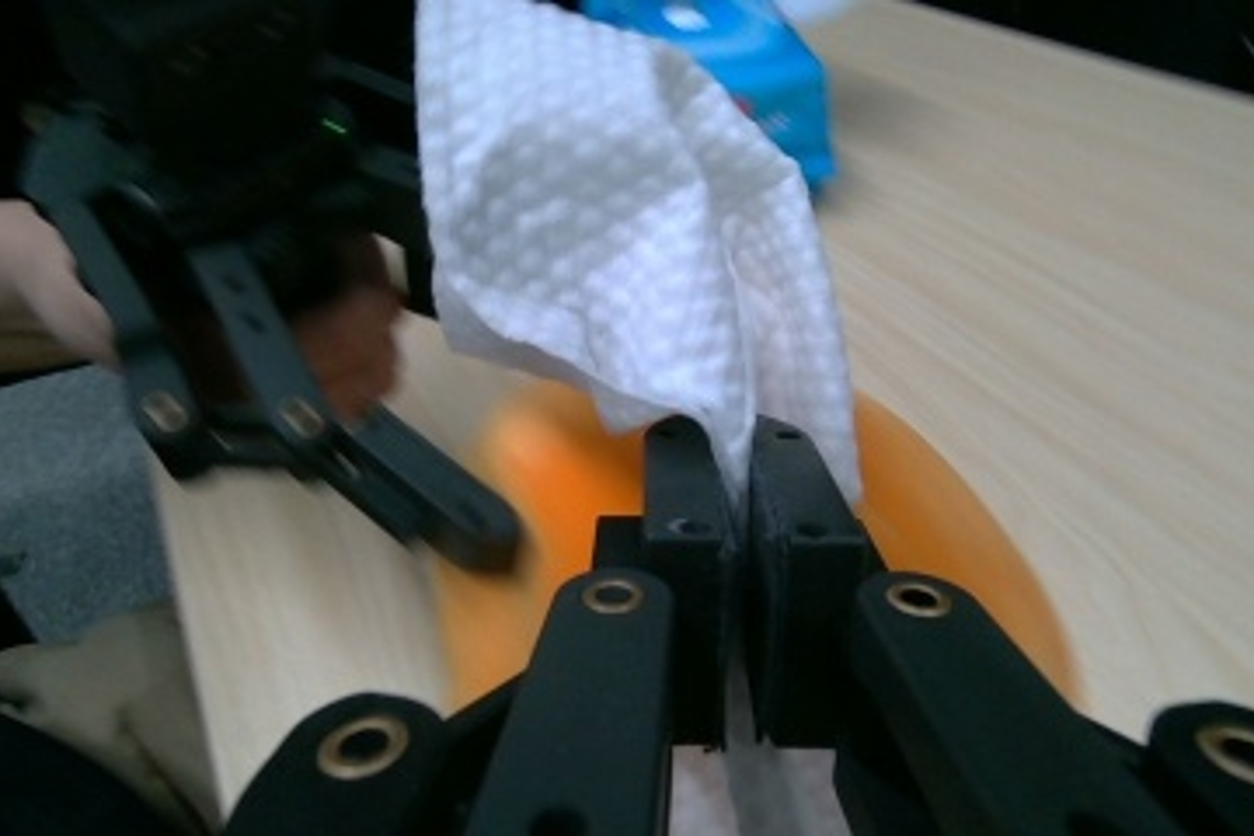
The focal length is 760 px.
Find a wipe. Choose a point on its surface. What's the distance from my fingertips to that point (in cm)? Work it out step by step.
Where the fingertips would meet: at (703, 462), depth ≈ 11.2 cm
Wipe: at (621, 210), depth ≈ 10.0 cm
Ahead = object depth − fingertip depth = 10.0 − 11.2 = -1.2 cm
Right of the fingertips ≈ -1.2 cm
Down from the fingertips ≈ -3.4 cm
Straight-line distance = √(ahead² + right² + down²) = √((-1.2)² + (-1.2)² + (-3.4)²) = 3.8 cm
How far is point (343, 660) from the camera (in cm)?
23.4
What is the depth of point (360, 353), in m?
0.222
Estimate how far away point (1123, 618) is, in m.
0.221
